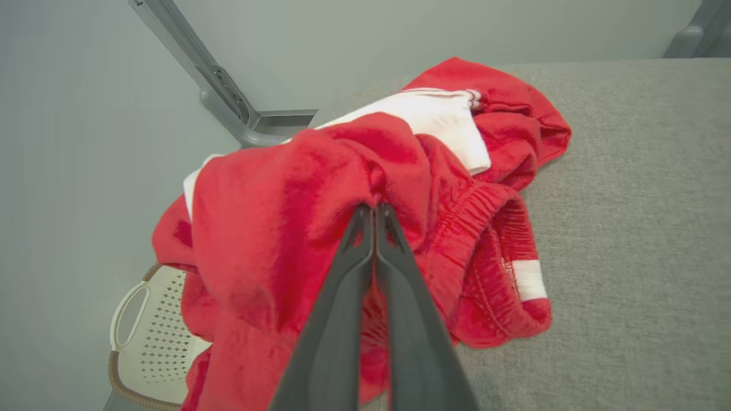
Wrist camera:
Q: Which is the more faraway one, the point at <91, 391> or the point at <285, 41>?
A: point at <285, 41>
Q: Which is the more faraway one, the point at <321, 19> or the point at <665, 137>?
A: point at <321, 19>
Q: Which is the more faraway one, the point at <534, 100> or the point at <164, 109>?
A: point at <164, 109>
